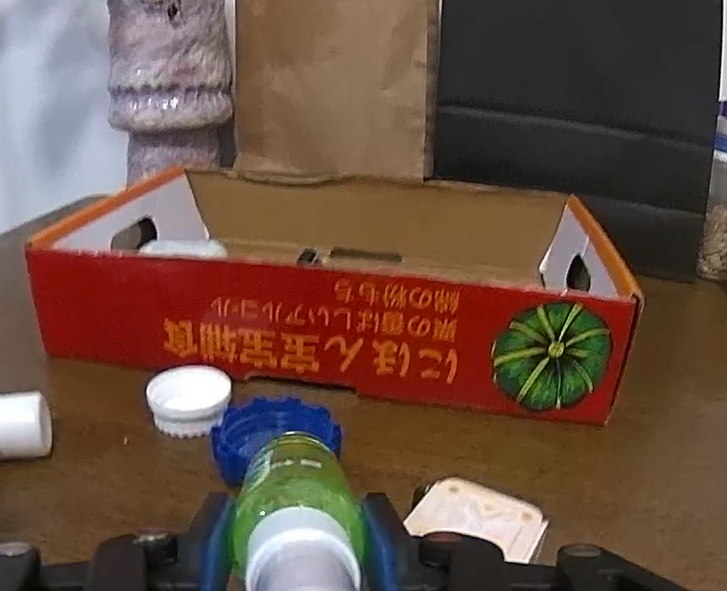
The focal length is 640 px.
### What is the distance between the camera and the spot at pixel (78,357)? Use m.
0.344

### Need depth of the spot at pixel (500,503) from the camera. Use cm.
20.2

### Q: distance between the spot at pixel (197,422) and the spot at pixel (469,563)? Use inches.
8.5

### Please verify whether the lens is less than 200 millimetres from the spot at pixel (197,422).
no

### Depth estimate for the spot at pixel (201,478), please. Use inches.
10.0

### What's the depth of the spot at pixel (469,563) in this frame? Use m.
0.087

